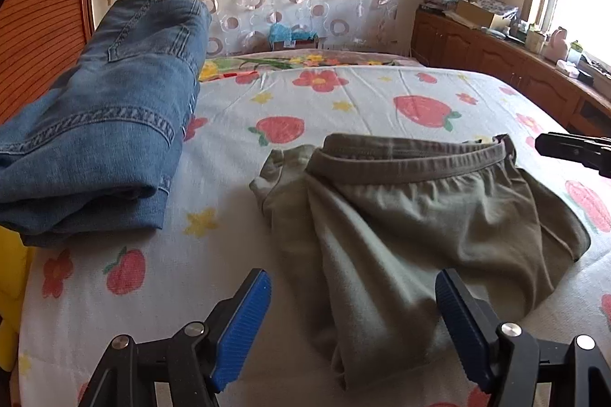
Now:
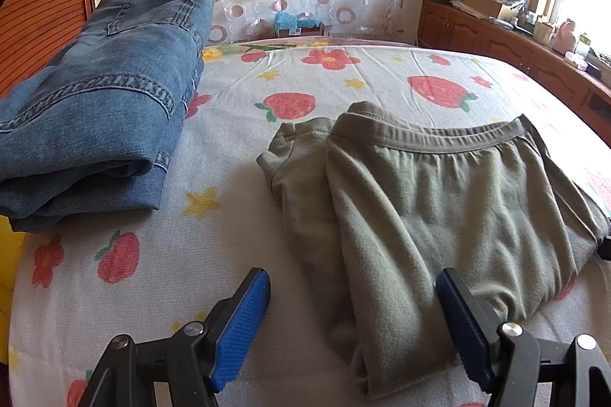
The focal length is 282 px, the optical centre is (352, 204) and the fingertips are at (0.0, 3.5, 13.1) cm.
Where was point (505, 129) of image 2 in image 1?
[485, 153]
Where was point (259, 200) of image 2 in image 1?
[252, 221]
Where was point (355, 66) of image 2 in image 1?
[343, 88]
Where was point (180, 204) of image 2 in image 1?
[181, 223]
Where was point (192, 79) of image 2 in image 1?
[189, 104]
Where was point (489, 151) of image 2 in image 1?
[468, 176]
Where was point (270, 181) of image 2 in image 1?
[261, 204]
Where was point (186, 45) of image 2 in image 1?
[184, 75]
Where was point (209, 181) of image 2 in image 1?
[207, 202]
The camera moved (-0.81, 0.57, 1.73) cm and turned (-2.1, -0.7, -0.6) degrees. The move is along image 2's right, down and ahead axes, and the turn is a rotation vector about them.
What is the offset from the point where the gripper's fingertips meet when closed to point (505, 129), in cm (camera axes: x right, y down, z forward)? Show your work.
In image 1: (485, 153)
Lens distortion: too large to triangulate
Estimated depth ≈ 16.2 cm
Right of the camera ≈ 10.1 cm
Down from the camera ≈ -5.0 cm
From the fingertips = (right, down, depth) − fingertips = (10.1, -5.0, 16.2) − (0.0, 3.5, 13.1) = (10.1, -8.5, 3.1) cm
Is that point where the fingertips would close? no
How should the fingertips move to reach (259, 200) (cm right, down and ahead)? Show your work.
In image 1: (252, 221)
Lens distortion: small
Corrected for the turn = (252, 221) rotated by (2.1, 0.7, 0.6) degrees = (256, 210)
Disparity in y = 210 − 200 = 10 px
Pixels from centre = 210 − 204 = 6 px
Depth = (focal length × move down − pixels from centre × move ahead) / disparity = (282 × 0.57 − 6 × 1.73) / 10 = (160.74 − 10.38) / 10 = 150.36 / 10 = 15.0 cm
Right of the camera ≈ -5.2 cm
Down from the camera ≈ -0.2 cm
From the fingertips = (right, down, depth) − fingertips = (-5.2, -0.2, 15.0) − (0.0, 3.5, 13.1) = (-5.2, -3.7, 1.9) cm
Is that point where the fingertips would close? no
